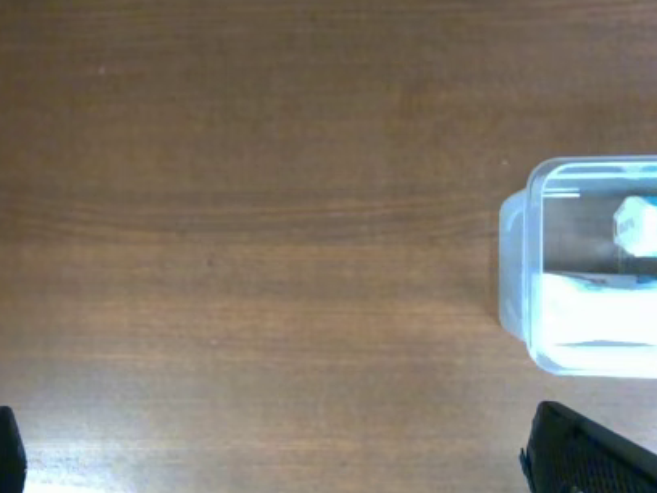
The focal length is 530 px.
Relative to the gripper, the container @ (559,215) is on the right.
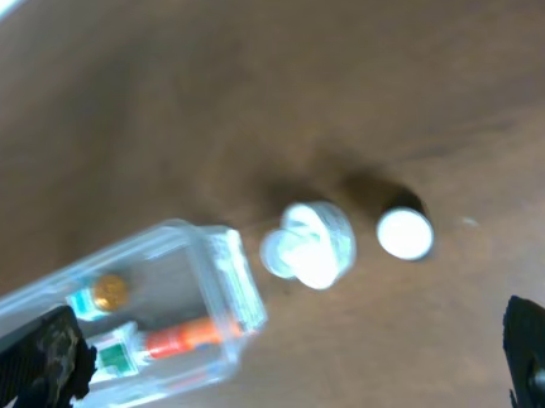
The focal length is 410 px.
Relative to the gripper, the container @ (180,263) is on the left.
